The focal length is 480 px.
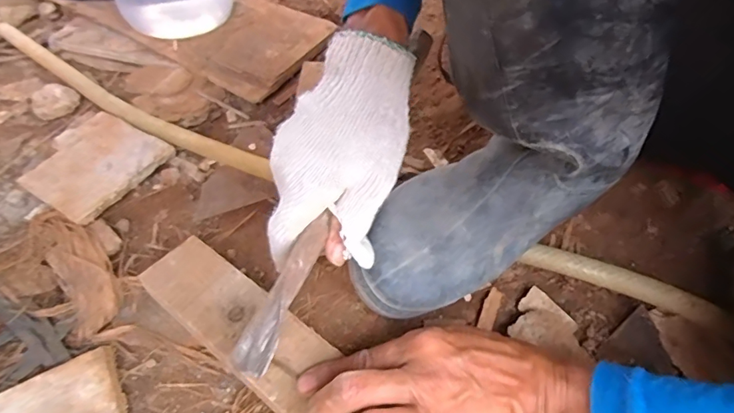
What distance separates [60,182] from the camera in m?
0.451

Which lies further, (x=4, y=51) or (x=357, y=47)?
(x=4, y=51)

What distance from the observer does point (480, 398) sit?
273 millimetres

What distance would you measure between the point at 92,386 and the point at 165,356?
5.1 centimetres

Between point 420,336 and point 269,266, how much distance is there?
0.181 metres

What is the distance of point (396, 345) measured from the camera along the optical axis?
0.297 m

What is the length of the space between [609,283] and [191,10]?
22.59 inches

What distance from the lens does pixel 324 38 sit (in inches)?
23.23

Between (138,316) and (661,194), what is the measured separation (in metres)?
0.481

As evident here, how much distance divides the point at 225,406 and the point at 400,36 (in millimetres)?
290

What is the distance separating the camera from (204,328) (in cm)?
35.1

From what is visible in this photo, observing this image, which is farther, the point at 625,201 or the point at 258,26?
the point at 258,26

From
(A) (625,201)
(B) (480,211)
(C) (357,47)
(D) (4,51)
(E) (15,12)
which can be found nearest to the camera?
(C) (357,47)

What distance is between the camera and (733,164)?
314mm

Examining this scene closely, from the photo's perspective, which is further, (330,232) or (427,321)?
(427,321)

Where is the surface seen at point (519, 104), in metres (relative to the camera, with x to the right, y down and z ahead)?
(0.086, -0.058, 0.274)

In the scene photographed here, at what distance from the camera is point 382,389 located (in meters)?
0.268

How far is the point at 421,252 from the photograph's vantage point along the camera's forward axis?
0.363m

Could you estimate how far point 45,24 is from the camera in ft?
2.105

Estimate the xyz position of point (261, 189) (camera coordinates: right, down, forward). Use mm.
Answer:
(-105, -17, 474)

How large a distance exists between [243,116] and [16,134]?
0.788 ft

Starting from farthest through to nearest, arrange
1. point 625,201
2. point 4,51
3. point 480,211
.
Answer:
point 4,51 > point 625,201 > point 480,211

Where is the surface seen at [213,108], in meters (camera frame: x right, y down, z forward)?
(-0.171, -0.109, 0.530)
